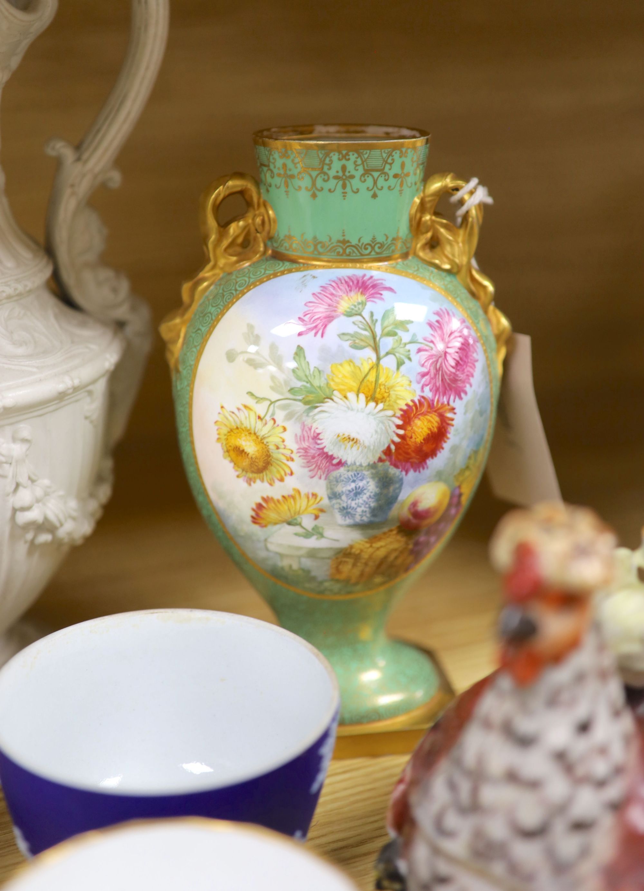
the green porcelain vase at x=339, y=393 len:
19.7 cm
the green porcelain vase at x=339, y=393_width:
10.4 cm
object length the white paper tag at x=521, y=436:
5.9 cm
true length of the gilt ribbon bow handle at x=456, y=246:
6.8 cm
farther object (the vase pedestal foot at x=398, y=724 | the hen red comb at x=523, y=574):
the vase pedestal foot
